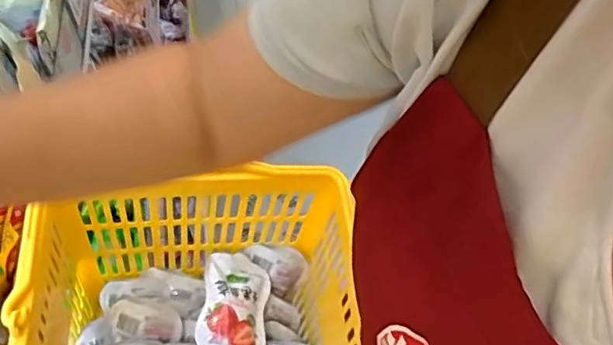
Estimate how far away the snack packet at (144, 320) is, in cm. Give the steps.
Edges: (105, 316), (182, 323)
Actual size ≈ 8.4 cm
Apparent size = √((182 - 105)² + (323 - 316)²) = 77 px
Focal length ≈ 550 px
Distance = focal length · actual size / apparent size = 550 · 8.4 / 77 = 60.0 cm
